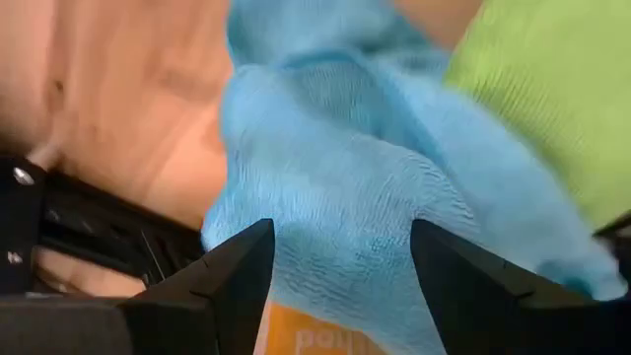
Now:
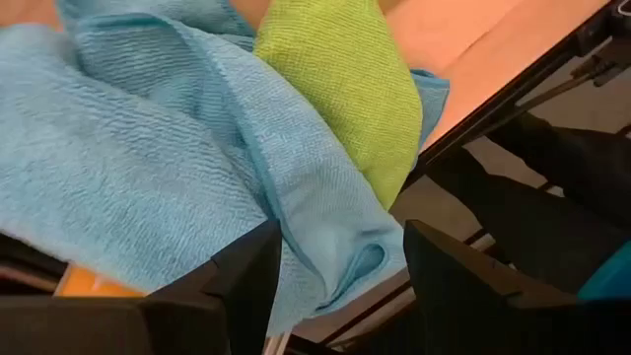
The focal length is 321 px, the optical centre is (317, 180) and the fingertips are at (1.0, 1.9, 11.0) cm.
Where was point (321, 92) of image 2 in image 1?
[541, 125]
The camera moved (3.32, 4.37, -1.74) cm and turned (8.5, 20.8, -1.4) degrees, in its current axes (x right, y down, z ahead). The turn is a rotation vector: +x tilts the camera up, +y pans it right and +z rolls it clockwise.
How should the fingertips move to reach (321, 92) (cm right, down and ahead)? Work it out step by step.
In image 1: (541, 125)
Lens distortion: small
Without the rotation = (541, 125) rotated by (-8.5, -20.8, 1.4) degrees = (397, 182)
Shift in y = 182 - 92 = 90 px
Pixels from centre = 182 - 180 = 2 px
Depth = (focal length * move down - pixels from centre * move ahead) / shift = (321 * 4.37 - 2 * (-1.74)) / 90 = (1402.77 - (-3.48)) / 90 = 1406.25 / 90 = 15.6 cm
Right of the camera = (x - centre x) * depth / focal length = (321 - 317) * 15.6 / 321 = 0.2 cm
Down from the camera = (y - centre y) * depth / focal length = (92 - 180) * 15.6 / 321 = -4.3 cm
From the fingertips = (right, down, depth) - fingertips = (0.2, -4.3, 15.6) - (1.0, 1.9, 11.0) = (-0.8, -6.2, 4.6) cm
Would the fingertips close on that exact spot? no
